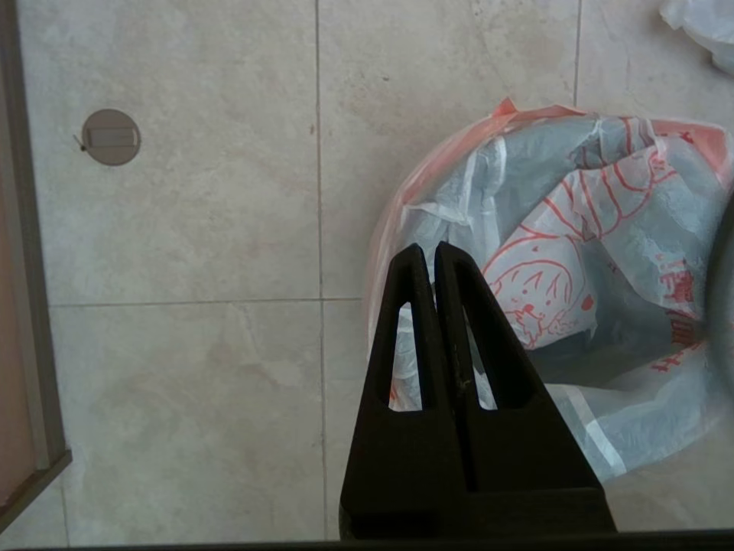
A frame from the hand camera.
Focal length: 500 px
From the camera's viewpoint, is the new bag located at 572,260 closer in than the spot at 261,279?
yes
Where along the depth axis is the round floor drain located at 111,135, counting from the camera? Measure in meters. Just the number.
0.556
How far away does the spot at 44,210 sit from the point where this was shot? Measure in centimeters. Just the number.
55.8
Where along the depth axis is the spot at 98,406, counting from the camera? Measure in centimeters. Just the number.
59.3
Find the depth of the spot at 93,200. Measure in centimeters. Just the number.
56.2
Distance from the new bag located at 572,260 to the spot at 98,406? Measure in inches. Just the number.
21.5
